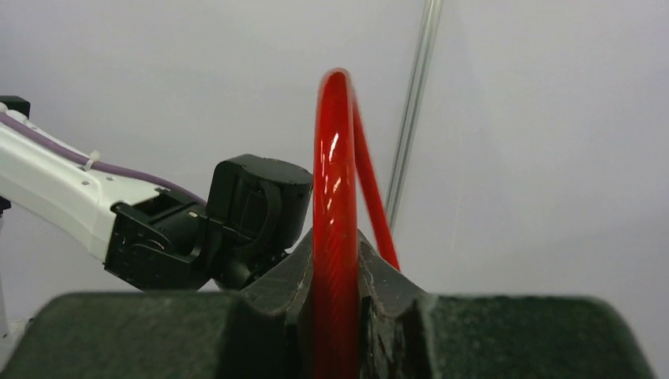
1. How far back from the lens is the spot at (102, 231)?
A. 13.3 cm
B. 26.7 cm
B.
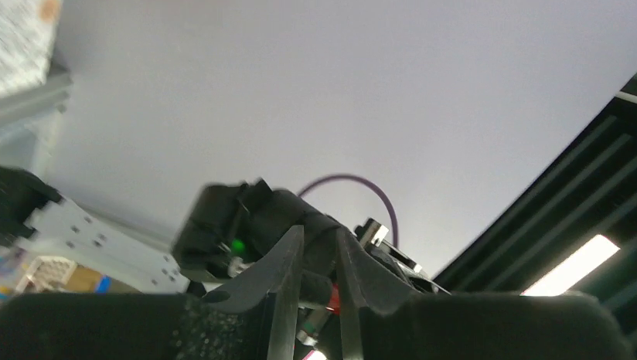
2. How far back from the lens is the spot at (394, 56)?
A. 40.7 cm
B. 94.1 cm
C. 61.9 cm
C.
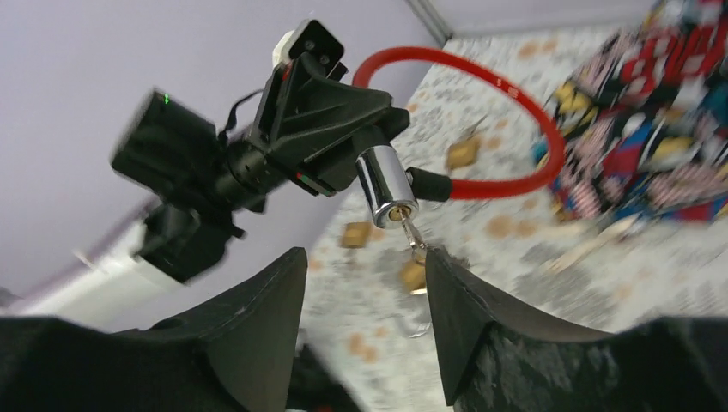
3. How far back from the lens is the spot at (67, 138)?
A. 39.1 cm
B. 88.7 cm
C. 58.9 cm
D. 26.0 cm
C.
